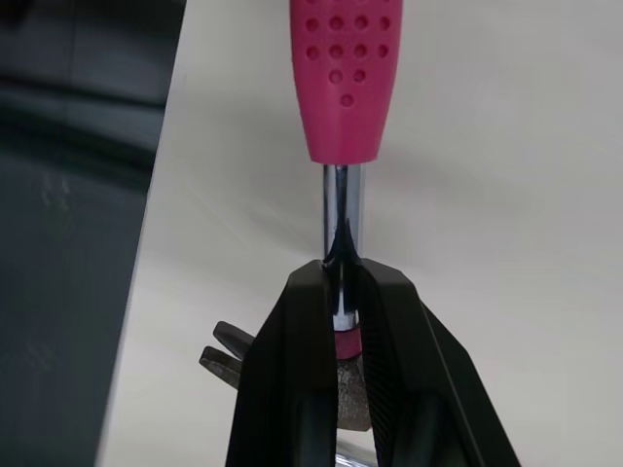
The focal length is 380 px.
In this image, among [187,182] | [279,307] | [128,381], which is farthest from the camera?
[128,381]

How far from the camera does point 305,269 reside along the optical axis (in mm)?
88

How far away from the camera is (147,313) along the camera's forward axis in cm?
19.0

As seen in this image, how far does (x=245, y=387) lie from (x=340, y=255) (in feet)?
0.137

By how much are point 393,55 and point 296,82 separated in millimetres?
21

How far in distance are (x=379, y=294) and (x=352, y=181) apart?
1.18 inches

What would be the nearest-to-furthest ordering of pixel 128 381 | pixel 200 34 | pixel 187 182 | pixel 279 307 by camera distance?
1. pixel 279 307
2. pixel 200 34
3. pixel 187 182
4. pixel 128 381

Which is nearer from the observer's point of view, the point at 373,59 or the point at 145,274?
the point at 373,59

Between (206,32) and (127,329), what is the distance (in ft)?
0.482

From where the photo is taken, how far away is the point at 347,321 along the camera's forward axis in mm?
98

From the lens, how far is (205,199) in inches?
6.67

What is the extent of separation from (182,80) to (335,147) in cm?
10.1

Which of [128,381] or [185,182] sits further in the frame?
[128,381]

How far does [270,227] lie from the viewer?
0.553 ft

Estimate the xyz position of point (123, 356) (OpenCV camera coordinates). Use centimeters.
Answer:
(-10.1, 6.3, 19.9)

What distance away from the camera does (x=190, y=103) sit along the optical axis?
0.156 m

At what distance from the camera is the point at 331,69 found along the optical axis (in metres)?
0.077

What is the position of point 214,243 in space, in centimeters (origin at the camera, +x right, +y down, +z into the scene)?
(-4.6, 0.3, 17.6)

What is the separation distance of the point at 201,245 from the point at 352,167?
0.108 meters

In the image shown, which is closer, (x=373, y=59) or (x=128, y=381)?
(x=373, y=59)

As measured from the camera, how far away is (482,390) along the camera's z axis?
0.061 meters

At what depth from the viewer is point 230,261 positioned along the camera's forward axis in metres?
0.178

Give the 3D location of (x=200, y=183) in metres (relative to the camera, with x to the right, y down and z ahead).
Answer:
(-0.050, -0.023, 0.167)
